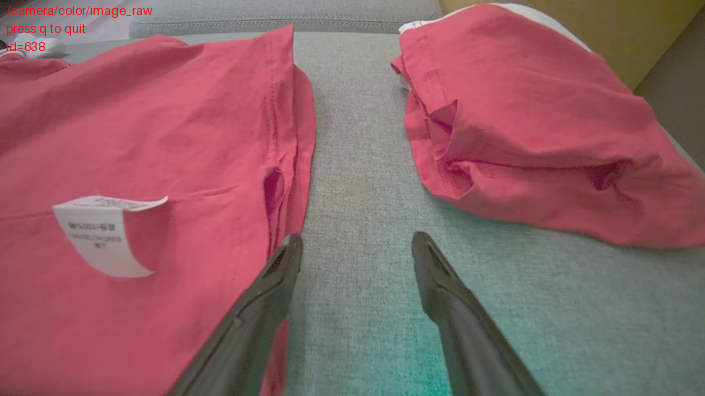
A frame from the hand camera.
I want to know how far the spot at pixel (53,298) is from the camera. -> Around 10.7 centimetres
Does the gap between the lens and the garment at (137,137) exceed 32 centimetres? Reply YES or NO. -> NO
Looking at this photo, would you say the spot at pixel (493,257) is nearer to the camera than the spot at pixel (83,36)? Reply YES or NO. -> YES
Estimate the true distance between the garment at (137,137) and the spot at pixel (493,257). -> Around 20.5 centimetres
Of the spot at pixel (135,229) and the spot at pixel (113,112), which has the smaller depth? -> The spot at pixel (135,229)
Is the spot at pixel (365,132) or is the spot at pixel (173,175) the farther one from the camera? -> The spot at pixel (365,132)
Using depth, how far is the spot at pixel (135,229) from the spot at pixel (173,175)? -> Around 4.9 centimetres
